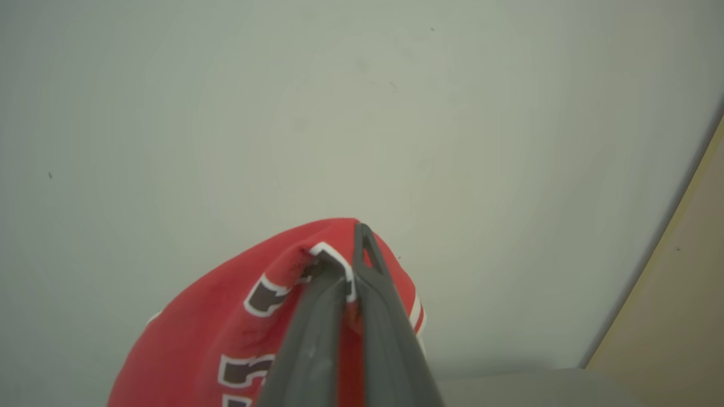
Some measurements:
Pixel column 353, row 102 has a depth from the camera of 42cm.
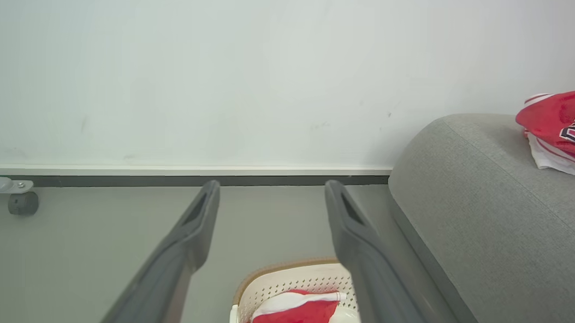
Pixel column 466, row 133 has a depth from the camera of 56cm.
